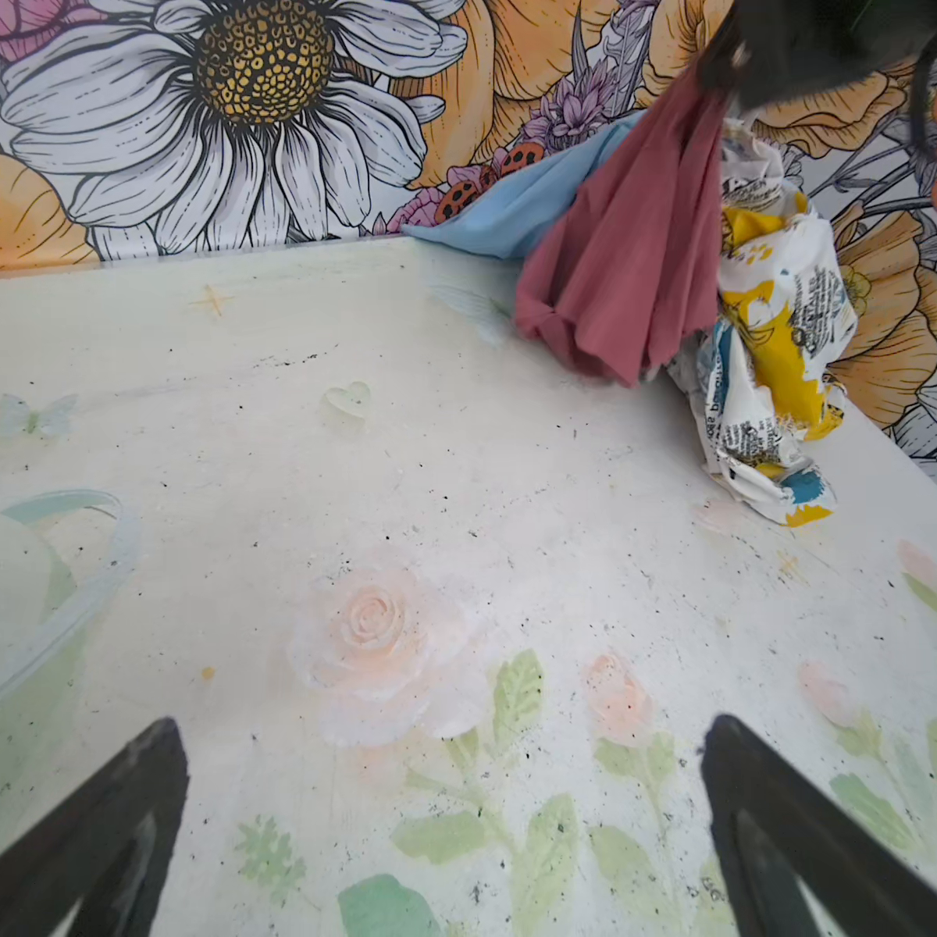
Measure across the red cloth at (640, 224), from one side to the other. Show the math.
True size ≈ 13.5 cm
Opposite edges: (583, 182), (717, 281)
Size in pixels = sqrt((717 - 583)^2 + (281 - 182)^2) = 167 px
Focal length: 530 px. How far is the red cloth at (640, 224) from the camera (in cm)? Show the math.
Distance = focal length * true size / size in pixels = 530 * 13.5 / 167 = 42.8 cm
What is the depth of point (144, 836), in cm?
8.0
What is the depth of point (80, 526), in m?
0.292
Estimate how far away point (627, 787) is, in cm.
28.8
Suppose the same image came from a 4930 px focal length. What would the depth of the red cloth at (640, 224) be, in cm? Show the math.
Distance = focal length * true size / size in pixels = 4930 * 13.5 / 167 = 398.5 cm
